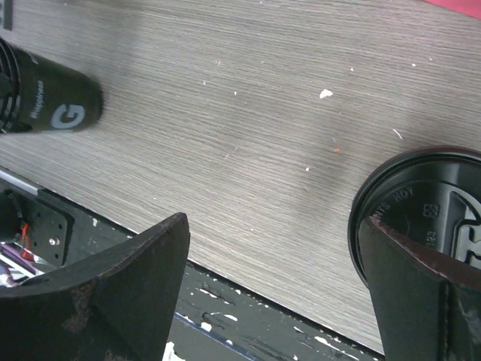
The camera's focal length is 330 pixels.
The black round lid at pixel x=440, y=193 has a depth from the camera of 14.7 centimeters.
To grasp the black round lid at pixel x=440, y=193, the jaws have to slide right.
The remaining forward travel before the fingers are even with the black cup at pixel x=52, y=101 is 16.7 centimeters.
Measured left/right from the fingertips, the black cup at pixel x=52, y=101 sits 20.6 centimeters to the left.
